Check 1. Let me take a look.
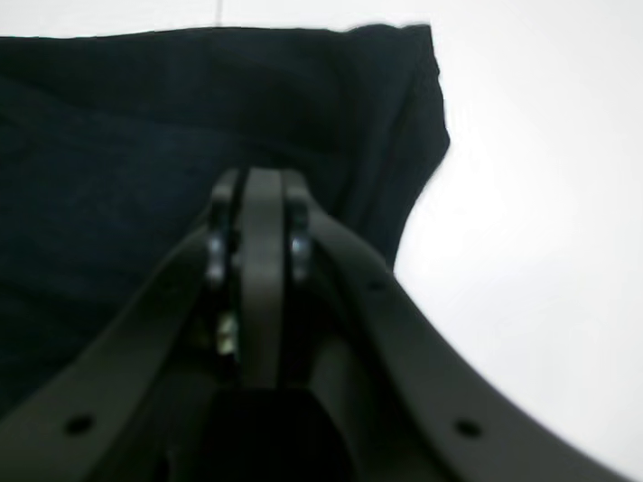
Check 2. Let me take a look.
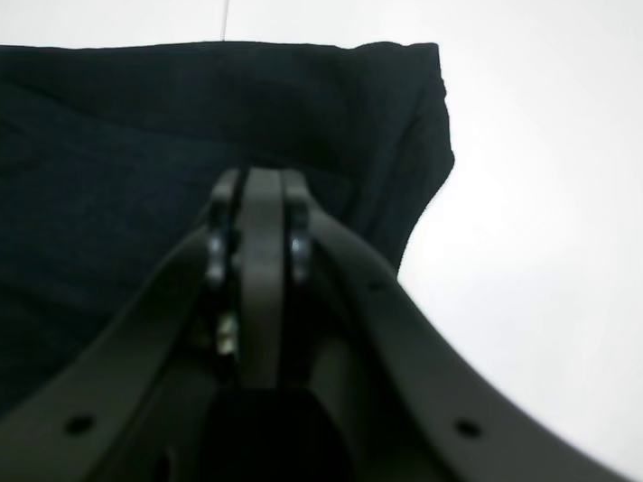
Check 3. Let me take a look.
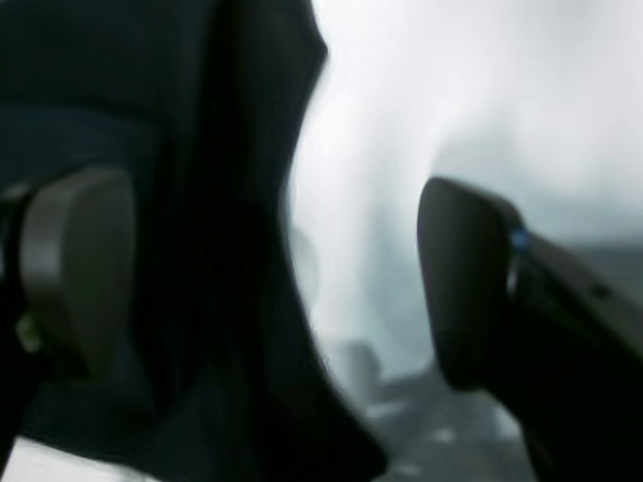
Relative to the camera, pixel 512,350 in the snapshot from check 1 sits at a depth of 8.7 inches.
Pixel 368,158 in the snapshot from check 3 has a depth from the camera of 6.7 inches.
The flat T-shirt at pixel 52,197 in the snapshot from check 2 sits 7.8 inches from the camera.
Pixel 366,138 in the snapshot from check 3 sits 6.7 inches from the camera.
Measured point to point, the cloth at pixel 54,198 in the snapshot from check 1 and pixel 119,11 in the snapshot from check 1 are 3.5 inches apart.
